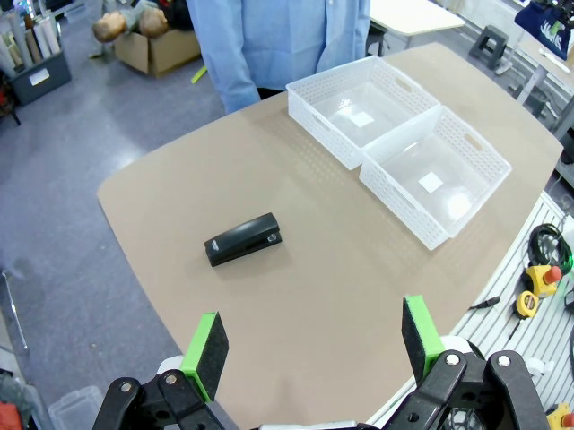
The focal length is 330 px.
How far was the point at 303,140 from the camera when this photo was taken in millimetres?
647

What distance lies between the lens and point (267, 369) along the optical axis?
423 millimetres

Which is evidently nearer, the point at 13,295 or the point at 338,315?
the point at 338,315

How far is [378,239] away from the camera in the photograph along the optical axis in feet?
1.794

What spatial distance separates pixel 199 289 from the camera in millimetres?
473

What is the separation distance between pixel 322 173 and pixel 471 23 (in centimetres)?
410.0

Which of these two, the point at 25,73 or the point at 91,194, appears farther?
the point at 25,73

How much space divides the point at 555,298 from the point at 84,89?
299.7 cm

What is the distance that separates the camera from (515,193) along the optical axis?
645 mm

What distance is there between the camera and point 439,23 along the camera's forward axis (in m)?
1.127

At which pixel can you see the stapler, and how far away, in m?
(244, 239), 0.475 m

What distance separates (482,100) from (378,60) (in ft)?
1.289

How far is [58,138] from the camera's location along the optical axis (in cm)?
178.8

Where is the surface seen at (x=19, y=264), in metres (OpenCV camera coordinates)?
(-1.460, 0.243, 1.320)

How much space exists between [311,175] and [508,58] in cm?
375.8

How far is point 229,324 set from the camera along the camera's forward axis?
45.1 centimetres

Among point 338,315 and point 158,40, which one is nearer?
point 338,315

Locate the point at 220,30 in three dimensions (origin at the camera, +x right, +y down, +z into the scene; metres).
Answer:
(-0.143, -0.397, 0.591)
